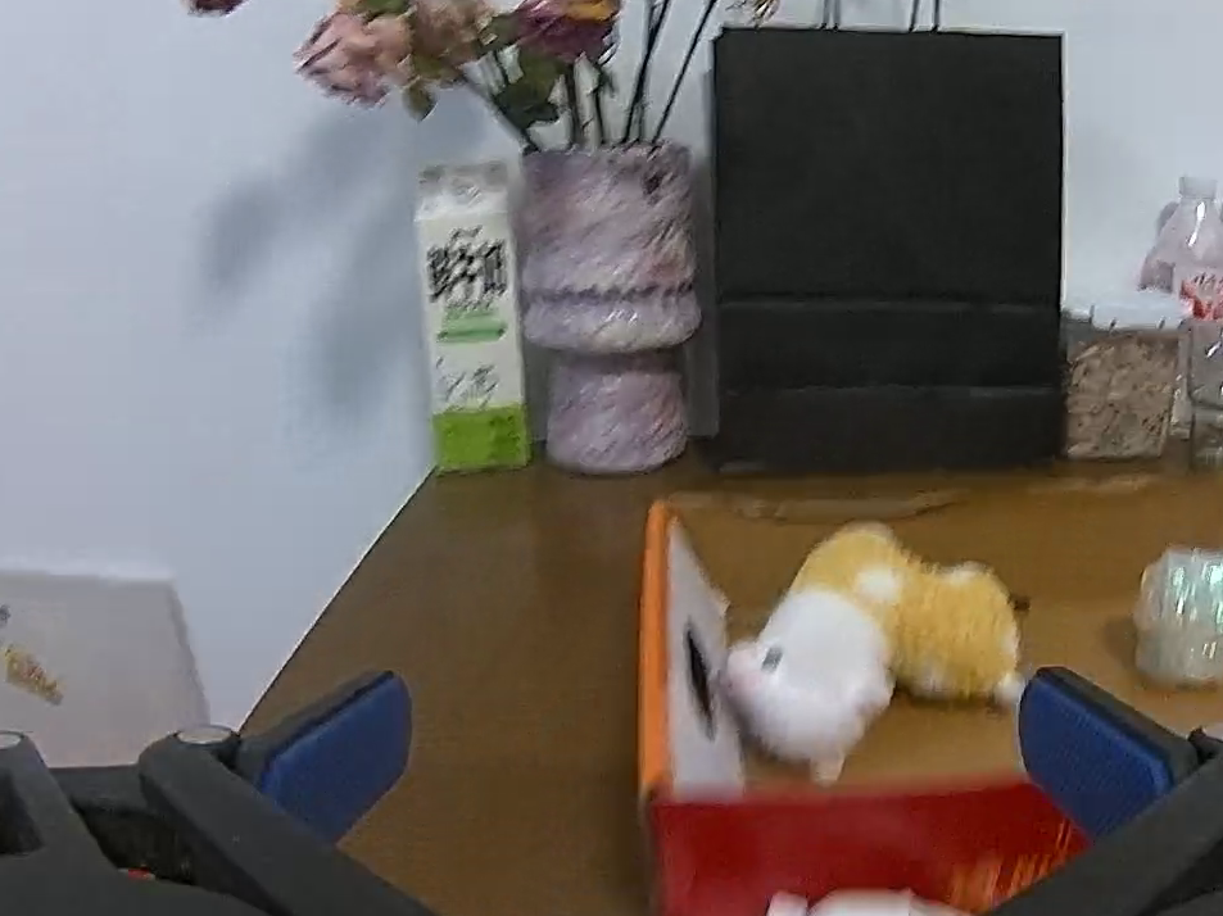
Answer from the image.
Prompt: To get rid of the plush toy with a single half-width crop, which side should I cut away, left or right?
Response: right

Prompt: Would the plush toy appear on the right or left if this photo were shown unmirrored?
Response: right

